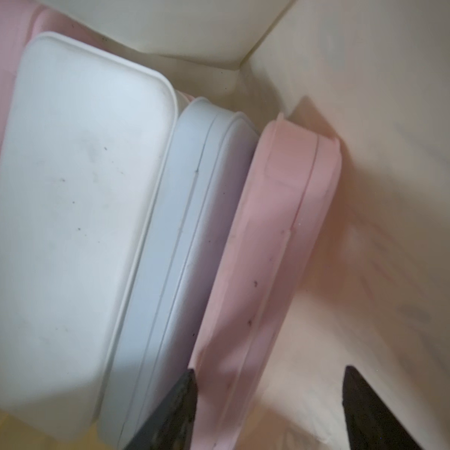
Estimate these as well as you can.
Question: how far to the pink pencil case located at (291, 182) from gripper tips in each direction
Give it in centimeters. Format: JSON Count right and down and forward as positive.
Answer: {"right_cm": 1.0, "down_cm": -6.1, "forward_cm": 3.0}

